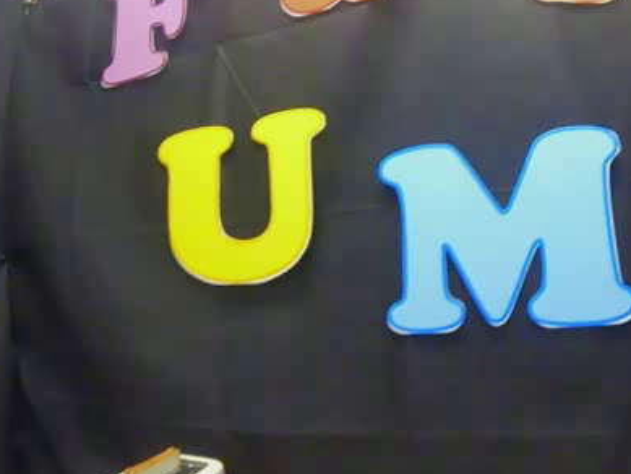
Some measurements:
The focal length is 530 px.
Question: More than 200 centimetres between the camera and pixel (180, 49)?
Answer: No.

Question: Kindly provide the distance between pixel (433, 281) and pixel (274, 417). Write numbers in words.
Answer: Thirty-six centimetres.

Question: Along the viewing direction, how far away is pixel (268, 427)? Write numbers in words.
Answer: Eighty-two centimetres.

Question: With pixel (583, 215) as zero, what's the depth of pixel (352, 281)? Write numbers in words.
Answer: Twelve centimetres.

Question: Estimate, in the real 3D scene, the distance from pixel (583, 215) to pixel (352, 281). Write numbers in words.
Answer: Thirty-six centimetres.

